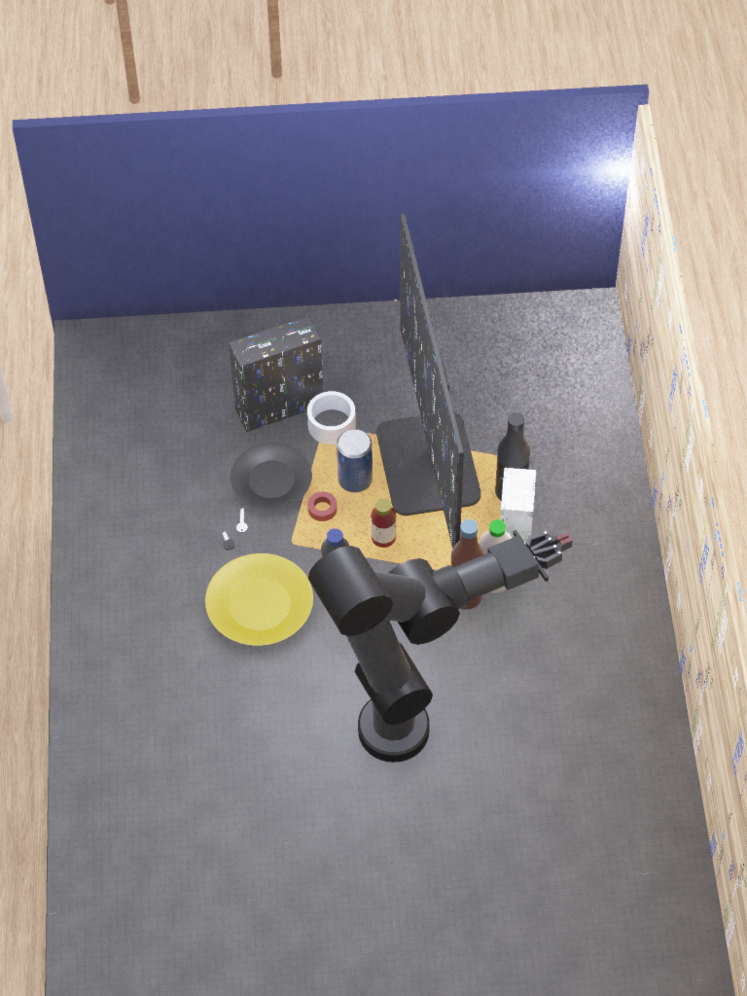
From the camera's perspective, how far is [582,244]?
443.1 centimetres

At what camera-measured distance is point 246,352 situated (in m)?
4.159

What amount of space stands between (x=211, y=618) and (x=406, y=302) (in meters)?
0.696

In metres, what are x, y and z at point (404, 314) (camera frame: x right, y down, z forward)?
(0.058, -0.348, 4.248)

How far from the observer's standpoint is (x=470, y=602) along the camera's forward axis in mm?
4069

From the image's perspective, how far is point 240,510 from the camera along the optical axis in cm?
421.1

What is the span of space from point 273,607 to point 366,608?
2.188 feet

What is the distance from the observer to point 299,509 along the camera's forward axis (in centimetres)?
421.4

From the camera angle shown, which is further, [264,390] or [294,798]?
[264,390]

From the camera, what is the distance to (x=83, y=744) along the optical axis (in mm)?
3939

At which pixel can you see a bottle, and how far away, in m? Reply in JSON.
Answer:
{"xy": [383, 523], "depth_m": 4.100}

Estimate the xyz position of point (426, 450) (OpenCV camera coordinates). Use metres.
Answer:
(0.101, -0.090, 4.274)

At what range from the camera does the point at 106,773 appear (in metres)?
3.906

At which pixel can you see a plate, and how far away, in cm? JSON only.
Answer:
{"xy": [259, 599], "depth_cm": 409.9}

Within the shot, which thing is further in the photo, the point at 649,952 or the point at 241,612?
the point at 241,612

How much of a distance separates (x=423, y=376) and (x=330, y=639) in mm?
509

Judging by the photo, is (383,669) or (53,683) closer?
(383,669)

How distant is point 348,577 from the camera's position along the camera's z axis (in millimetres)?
3448

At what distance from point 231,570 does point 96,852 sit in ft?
1.956
